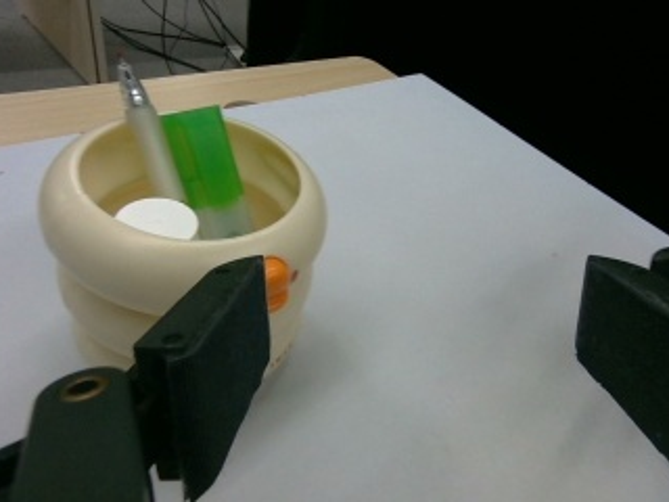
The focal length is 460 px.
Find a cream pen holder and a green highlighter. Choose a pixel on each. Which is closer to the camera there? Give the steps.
Cream pen holder: pixel (130, 268), depth: about 14.3 cm
Green highlighter: pixel (193, 128), depth: about 18.1 cm
Depths: 14.3 < 18.1
Closer: cream pen holder
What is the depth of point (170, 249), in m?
0.144
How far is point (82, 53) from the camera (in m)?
1.445
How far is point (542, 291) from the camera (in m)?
0.342
